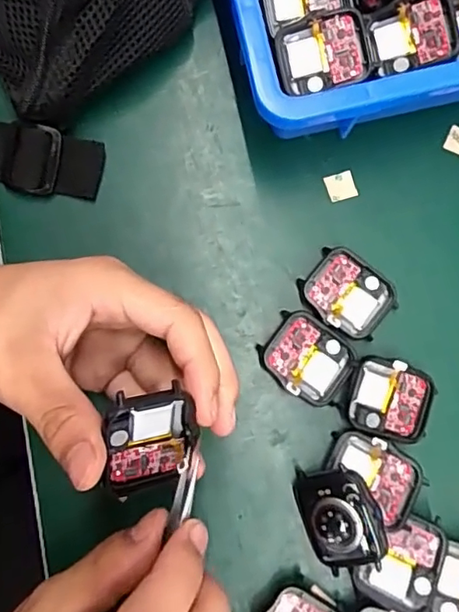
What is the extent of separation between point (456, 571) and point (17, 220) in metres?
0.292

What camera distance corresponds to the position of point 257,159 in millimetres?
312

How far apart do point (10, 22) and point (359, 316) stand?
0.787 feet

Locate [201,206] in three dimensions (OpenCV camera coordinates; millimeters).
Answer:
(-16, -57, 308)

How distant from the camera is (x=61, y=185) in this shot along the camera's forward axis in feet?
0.996

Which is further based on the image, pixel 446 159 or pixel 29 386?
pixel 446 159

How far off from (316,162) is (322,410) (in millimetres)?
138

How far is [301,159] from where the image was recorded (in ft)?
1.018

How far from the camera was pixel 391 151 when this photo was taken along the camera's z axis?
0.313m

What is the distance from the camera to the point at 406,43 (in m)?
0.266

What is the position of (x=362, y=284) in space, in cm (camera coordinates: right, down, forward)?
(7.2, -1.3, 29.8)

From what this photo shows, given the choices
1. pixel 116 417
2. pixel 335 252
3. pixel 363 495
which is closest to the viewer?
pixel 116 417

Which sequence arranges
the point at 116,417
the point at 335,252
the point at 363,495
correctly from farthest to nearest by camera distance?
1. the point at 335,252
2. the point at 363,495
3. the point at 116,417

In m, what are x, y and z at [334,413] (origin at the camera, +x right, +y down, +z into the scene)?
(0.055, 0.055, 0.299)

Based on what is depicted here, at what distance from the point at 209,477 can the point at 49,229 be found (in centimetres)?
16.2

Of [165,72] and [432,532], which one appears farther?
[165,72]

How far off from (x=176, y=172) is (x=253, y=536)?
7.80 inches

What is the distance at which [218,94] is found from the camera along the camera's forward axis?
12.46 inches

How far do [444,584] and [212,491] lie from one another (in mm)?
119

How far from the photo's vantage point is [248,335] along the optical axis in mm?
302

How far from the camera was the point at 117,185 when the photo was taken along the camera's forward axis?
0.310 meters

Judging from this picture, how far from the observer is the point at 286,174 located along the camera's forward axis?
31.1 centimetres

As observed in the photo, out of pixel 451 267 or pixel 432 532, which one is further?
pixel 451 267
